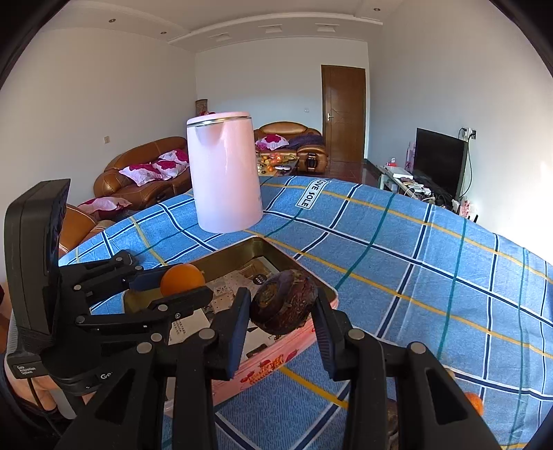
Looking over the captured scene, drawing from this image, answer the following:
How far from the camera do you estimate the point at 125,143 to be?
218.3 centimetres

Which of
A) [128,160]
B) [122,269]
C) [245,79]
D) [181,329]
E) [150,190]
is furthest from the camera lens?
[245,79]

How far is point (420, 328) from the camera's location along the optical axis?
0.189 metres

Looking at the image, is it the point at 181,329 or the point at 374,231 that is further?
the point at 374,231

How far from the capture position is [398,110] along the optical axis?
2.154 metres

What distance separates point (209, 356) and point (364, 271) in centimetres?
25.9

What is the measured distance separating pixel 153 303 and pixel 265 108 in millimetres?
4333

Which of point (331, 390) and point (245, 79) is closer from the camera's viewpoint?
point (331, 390)

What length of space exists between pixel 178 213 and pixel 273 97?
4052 millimetres

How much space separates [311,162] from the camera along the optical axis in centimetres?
305.2

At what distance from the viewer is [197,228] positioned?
16.06 inches

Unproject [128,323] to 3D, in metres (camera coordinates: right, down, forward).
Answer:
(-0.092, 0.052, 0.098)

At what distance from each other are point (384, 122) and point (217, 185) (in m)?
3.511

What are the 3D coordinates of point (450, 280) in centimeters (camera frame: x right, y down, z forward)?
(25.8, 6.3, 23.8)

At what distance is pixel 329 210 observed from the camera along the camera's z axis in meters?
0.393

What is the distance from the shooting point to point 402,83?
6.056ft

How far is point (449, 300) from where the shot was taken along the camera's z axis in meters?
0.212

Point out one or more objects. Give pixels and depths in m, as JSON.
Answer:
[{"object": "table", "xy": [415, 263], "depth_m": 0.277}, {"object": "dark brown fruit", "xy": [283, 306], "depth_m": 0.096}]
